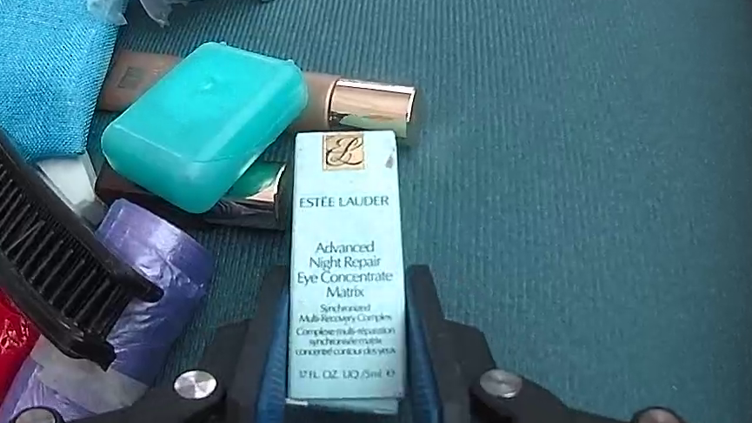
The tan cosmetic tube at (337, 104) or the black comb: which one is nearer the camera?
the black comb
For a two-finger grasp, how wide is the teal soap box?
4.8 cm
What's the range from the camera to the blue cloth pouch?
16.1 cm
What is the Euclidean distance between the tan cosmetic tube at (337, 104) and the teal soap box at (207, 119)?
3.9 cm
